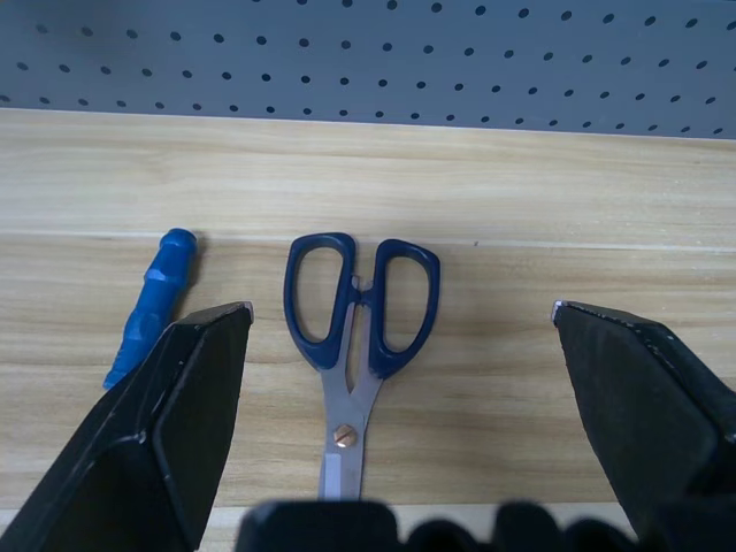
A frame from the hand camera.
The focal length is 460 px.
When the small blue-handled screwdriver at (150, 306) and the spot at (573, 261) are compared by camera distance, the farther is the spot at (573, 261).
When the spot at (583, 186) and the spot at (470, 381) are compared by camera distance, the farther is the spot at (583, 186).
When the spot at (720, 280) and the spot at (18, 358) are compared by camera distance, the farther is the spot at (720, 280).
